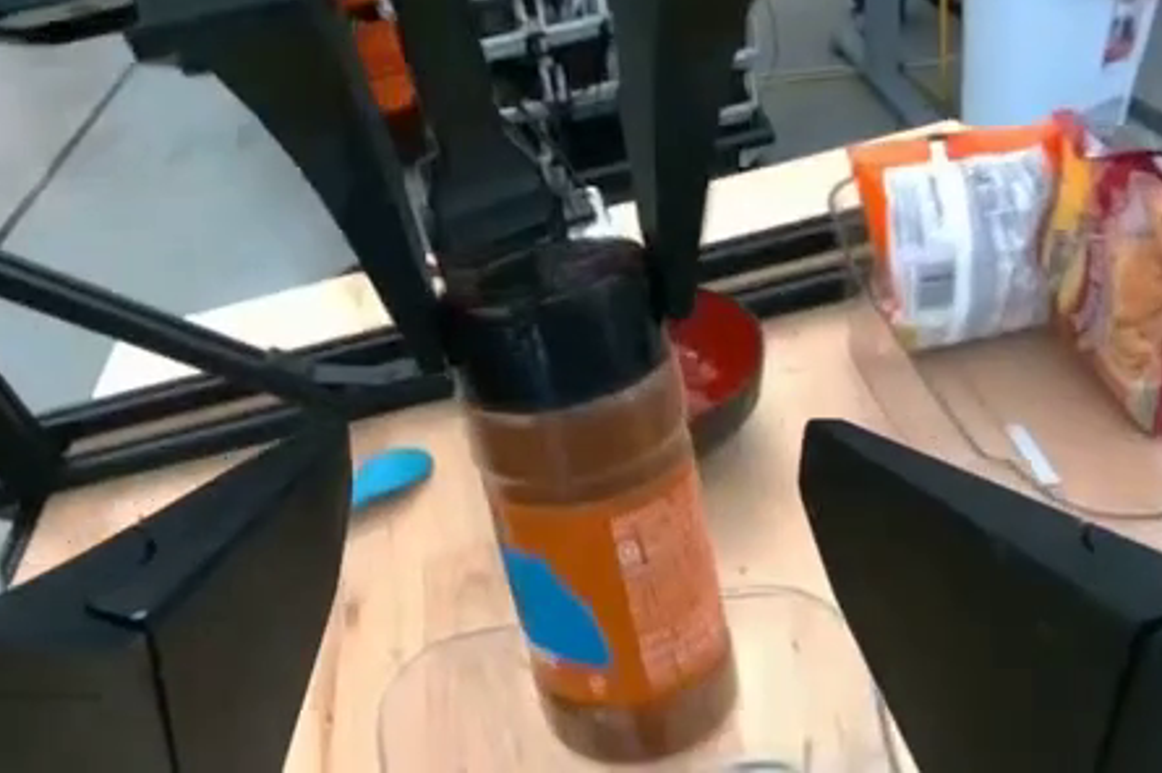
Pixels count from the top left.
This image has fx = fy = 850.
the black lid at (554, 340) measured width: 3.7 centimetres
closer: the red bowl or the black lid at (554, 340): the black lid
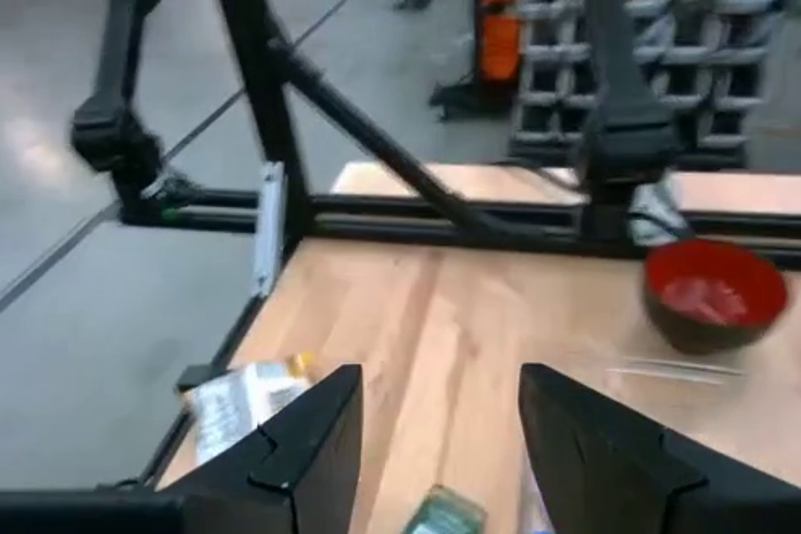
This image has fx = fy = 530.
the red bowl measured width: 11.2 centimetres
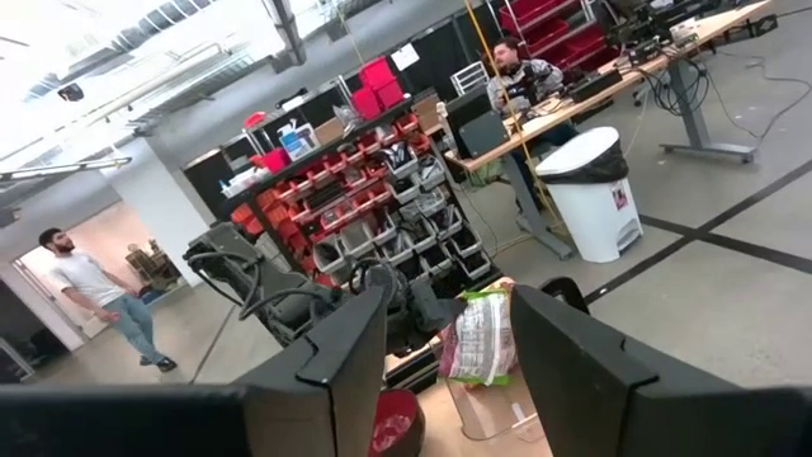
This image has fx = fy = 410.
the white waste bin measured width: 35.1 centimetres
